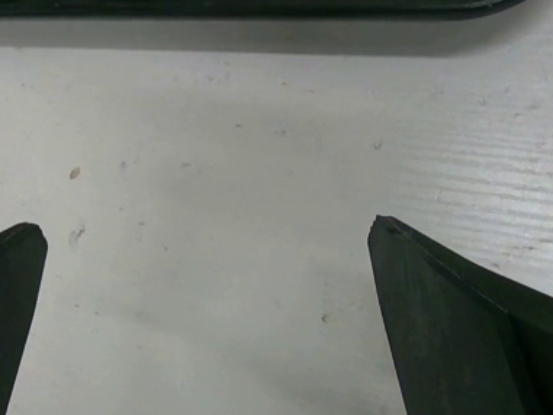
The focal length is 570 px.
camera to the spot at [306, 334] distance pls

Approximately 20.3 cm.

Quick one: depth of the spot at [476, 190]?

The depth is 19.6 cm.

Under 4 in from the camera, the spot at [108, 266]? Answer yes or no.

no

